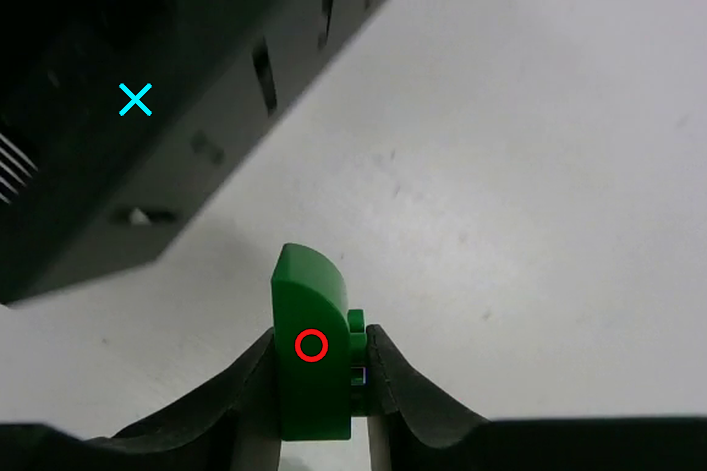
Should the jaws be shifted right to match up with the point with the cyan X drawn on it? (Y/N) N
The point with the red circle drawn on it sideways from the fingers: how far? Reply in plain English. 3 millimeters left to line up with the point with the red circle drawn on it.
